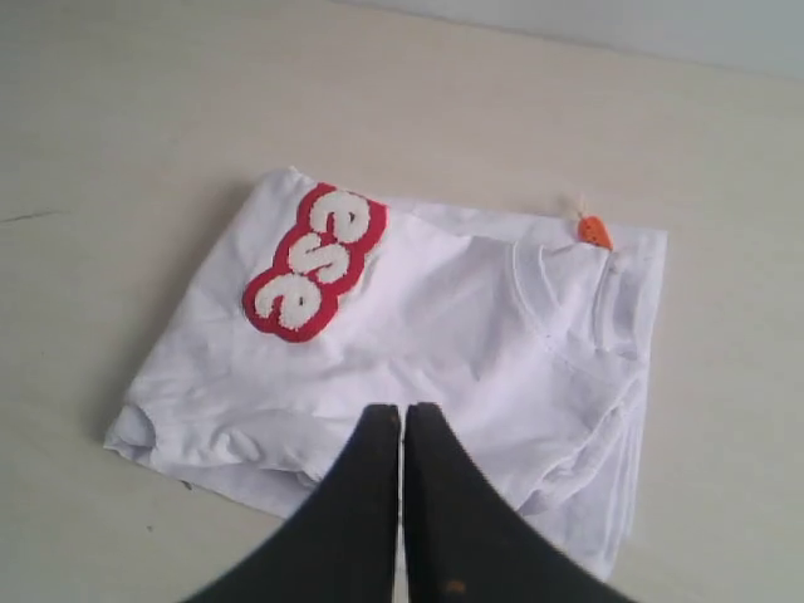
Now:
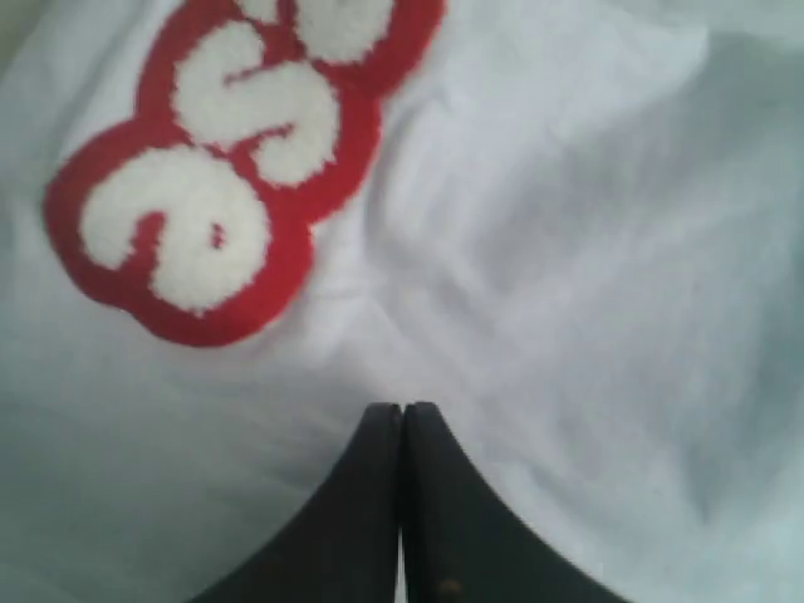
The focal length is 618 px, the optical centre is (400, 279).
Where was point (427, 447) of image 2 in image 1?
on the gripper
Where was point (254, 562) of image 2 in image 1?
on the gripper
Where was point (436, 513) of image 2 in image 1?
on the gripper
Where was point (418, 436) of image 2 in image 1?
on the gripper
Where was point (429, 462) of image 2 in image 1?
on the gripper
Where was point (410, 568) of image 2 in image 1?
on the gripper
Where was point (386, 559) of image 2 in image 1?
on the gripper
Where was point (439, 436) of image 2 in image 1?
on the gripper
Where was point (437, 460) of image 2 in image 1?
on the gripper
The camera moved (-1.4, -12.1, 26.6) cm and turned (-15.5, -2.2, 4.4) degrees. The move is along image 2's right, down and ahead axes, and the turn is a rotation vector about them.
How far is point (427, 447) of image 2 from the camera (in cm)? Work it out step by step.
Match in image 1: it moves with the camera, so can't triangulate
Depth ≈ 9.7 cm
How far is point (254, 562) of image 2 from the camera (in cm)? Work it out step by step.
Match in image 1: it moves with the camera, so can't triangulate
Depth ≈ 6.8 cm
